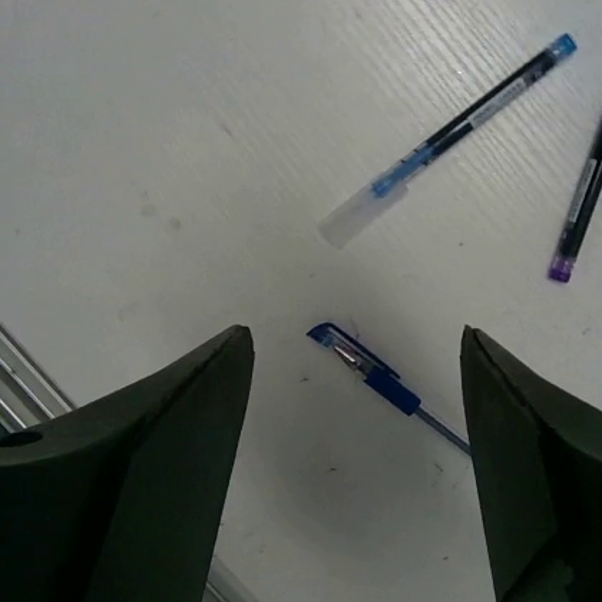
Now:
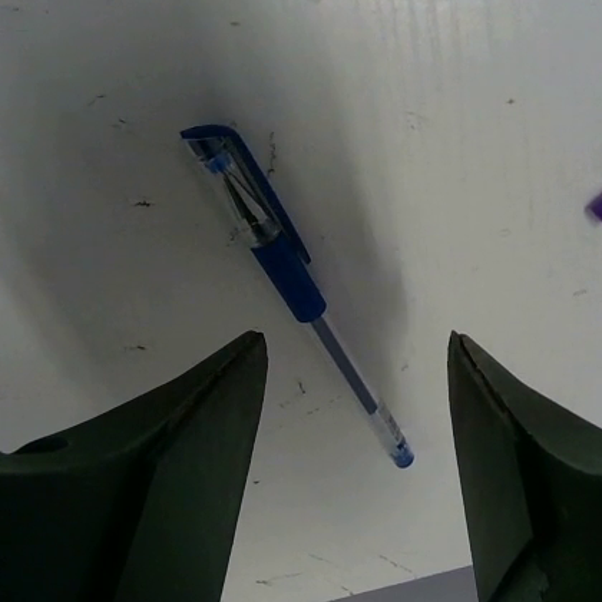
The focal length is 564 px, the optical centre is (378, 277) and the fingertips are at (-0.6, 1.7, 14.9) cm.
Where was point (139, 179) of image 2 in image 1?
[299, 366]
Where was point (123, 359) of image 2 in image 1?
[328, 480]
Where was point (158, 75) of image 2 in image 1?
[288, 312]
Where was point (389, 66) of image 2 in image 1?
[385, 260]
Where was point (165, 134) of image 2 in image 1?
[301, 337]
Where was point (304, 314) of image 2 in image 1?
[408, 408]
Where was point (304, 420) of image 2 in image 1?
[453, 493]
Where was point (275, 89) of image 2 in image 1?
[340, 294]
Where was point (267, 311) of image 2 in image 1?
[394, 420]
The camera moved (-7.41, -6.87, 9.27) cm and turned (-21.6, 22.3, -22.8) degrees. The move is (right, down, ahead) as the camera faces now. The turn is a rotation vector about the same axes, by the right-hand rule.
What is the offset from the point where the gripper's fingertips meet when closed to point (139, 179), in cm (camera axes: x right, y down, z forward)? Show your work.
Same point in image 1: (299, 366)
Lens distortion: small
Without the rotation = (299, 366) rotated by (21.6, -22.3, 22.8) degrees = (58, 55)
Shift in y = 55 - 179 = -124 px
Pixels from centre = 55 - 277 = -222 px
Depth = (focal length * move down - pixels from centre * move ahead) / shift = (564 * (-6.87) - (-222) * 9.27) / (-124) = (-3874.68 - (-2057.94)) / (-124) = -1816.74 / (-124) = 14.7 cm
Right of the camera = (x - centre x) * depth / focal length = (139 - 378) * 14.7 / 564 = -6.2 cm
Down from the camera = (y - centre y) * depth / focal length = (179 - 277) * 14.7 / 564 = -2.6 cm
Offset = (right, down, depth) - fingertips = (-6.2, -2.6, 14.7) - (-0.6, 1.7, 14.9) = (-5.6, -4.3, -0.2) cm
Between the fingers? no
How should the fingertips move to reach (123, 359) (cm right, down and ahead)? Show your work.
Same point in image 1: (328, 480)
Lens distortion: small
Without the rotation = (328, 480) rotated by (21.6, -22.3, 22.8) degrees = (58, 190)
Shift in y = 190 - 359 = -169 px
Pixels from centre = 190 - 277 = -87 px
Depth = (focal length * move down - pixels from centre * move ahead) / shift = (564 * (-6.87) - (-87) * 9.27) / (-169) = (-3874.68 - (-806.49)) / (-169) = -3068.19 / (-169) = 18.2 cm
Right of the camera = (x - centre x) * depth / focal length = (123 - 378) * 18.2 / 564 = -8.2 cm
Down from the camera = (y - centre y) * depth / focal length = (359 - 277) * 18.2 / 564 = 2.6 cm
Offset = (right, down, depth) - fingertips = (-8.2, 2.6, 18.2) - (-0.6, 1.7, 14.9) = (-7.6, 0.9, 3.3) cm
Between the fingers? no
